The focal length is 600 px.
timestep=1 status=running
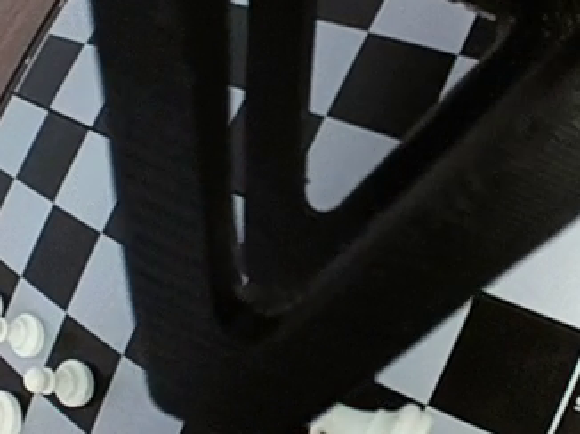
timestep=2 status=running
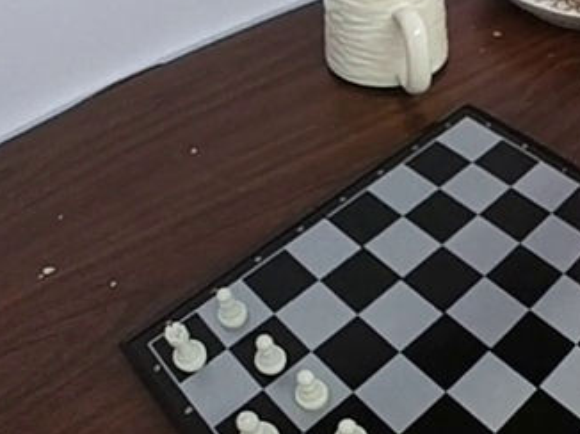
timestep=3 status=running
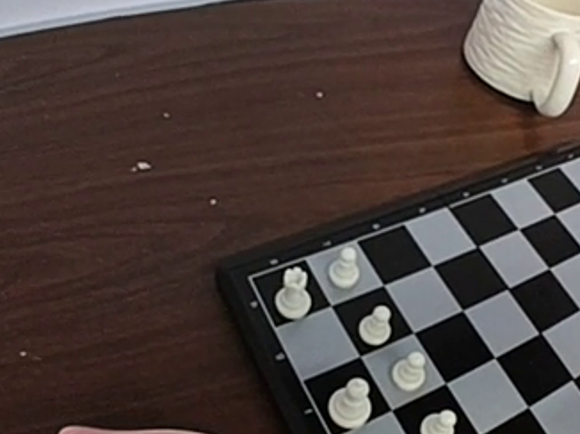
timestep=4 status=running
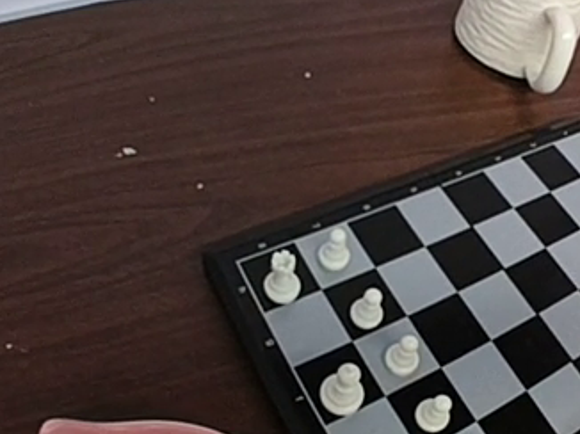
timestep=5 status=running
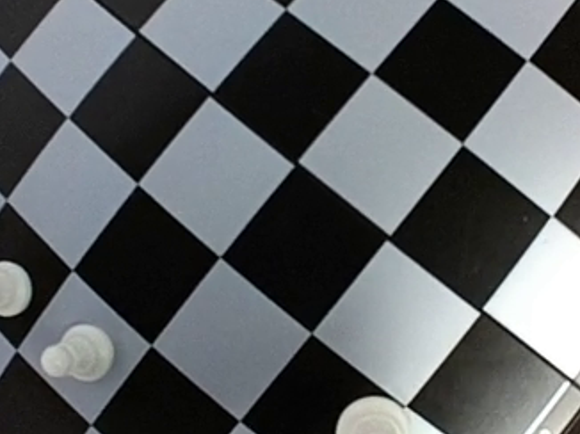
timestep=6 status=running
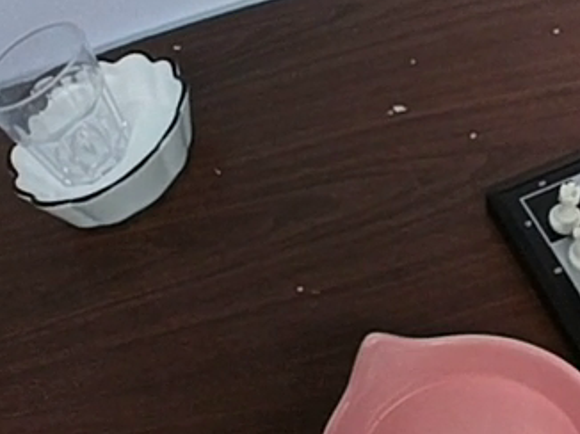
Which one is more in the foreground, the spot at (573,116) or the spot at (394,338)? spot at (394,338)
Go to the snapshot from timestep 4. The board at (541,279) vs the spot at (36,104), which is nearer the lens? board at (541,279)
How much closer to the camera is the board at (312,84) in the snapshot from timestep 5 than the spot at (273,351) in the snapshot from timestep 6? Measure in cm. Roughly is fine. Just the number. 15
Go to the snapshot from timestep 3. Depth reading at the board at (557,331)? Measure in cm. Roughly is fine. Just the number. 30
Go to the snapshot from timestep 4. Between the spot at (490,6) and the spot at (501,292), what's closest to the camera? spot at (501,292)
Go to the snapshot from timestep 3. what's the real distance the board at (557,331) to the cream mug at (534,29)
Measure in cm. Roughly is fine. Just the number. 22
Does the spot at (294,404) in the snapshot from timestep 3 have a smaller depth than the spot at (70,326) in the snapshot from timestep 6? yes
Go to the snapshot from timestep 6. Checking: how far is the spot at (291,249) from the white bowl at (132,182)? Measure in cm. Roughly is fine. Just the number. 11
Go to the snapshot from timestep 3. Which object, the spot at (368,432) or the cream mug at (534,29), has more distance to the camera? cream mug at (534,29)
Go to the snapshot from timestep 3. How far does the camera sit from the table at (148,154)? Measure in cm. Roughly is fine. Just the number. 39
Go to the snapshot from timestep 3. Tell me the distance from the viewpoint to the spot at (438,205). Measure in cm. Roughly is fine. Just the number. 35
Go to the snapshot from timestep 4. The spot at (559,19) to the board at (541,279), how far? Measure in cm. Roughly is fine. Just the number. 19
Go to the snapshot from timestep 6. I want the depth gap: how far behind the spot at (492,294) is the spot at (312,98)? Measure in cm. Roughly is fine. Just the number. 12
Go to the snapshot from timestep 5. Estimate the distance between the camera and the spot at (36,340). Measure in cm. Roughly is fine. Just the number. 17
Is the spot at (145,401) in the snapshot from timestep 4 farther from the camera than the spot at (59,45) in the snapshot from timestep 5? yes
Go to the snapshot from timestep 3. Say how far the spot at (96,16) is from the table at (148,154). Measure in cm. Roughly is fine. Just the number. 19
